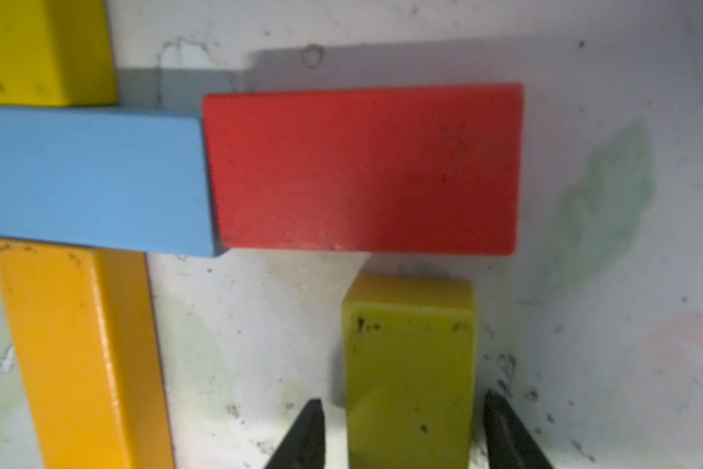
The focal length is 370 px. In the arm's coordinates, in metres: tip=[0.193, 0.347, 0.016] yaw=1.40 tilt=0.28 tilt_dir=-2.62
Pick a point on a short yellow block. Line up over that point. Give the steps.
Short yellow block: at (410, 345)
Going straight down, the gripper lands at: (396, 409)
Error right in the picture ≈ 0.004 m
Error up in the picture ≈ 0.024 m
Picture right, in the arm's axes = (cos(yaw), sin(yaw)) = (cos(1.40), sin(1.40)) = (0.170, 0.985)
Picture up, in the arm's axes = (-sin(yaw), cos(yaw)) = (-0.985, 0.170)
Move = error right · picture right + error up · picture up = 0.004 · (0.170, 0.985) + 0.024 · (-0.985, 0.170) = (-0.023, 0.008) m
Goal = tip + move = (0.193, 0.347) + (-0.023, 0.008) = (0.170, 0.355) m
Length of the move = √((-0.023)² + 0.008²) = 0.024 m
Lined up before the move (within 0.02 m)? 0.024 ≥ 0.02, so no
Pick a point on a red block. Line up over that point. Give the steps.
Red block: at (366, 170)
Going straight down, the gripper lands at: (396, 409)
Error right in the picture ≈ -0.004 m
Error up in the picture ≈ 0.060 m
Picture right, in the arm's axes = (cos(yaw), sin(yaw)) = (cos(1.40), sin(1.40)) = (0.170, 0.985)
Picture up, in the arm's axes = (-sin(yaw), cos(yaw)) = (-0.985, 0.170)
Move = error right · picture right + error up · picture up = -0.004 · (0.170, 0.985) + 0.060 · (-0.985, 0.170) = (-0.060, 0.006) m
Goal = tip + move = (0.193, 0.347) + (-0.060, 0.006) = (0.133, 0.353) m
Length of the move = √((-0.060)² + 0.006²) = 0.060 m
Lined up before the move (within 0.02 m)? 0.060 ≥ 0.02, so no
